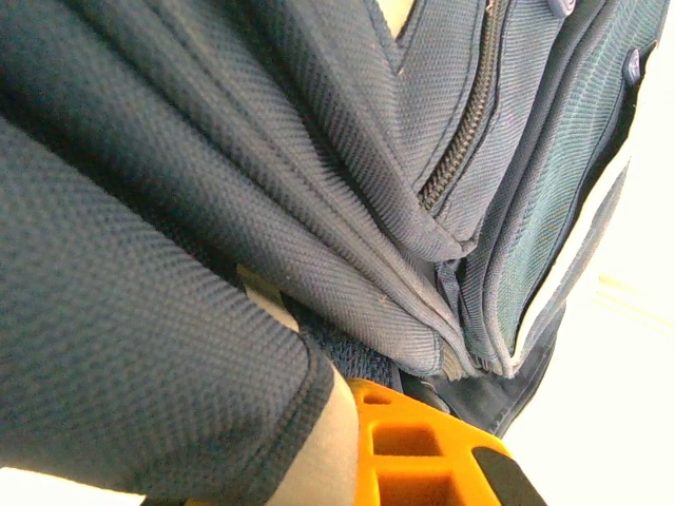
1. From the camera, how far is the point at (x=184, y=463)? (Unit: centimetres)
5.2 cm
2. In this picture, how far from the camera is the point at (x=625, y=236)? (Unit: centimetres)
76.4 cm
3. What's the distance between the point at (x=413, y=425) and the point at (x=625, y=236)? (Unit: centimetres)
87.7 cm
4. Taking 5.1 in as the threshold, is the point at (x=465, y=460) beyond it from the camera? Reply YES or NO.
NO
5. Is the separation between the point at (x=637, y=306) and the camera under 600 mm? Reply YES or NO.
NO
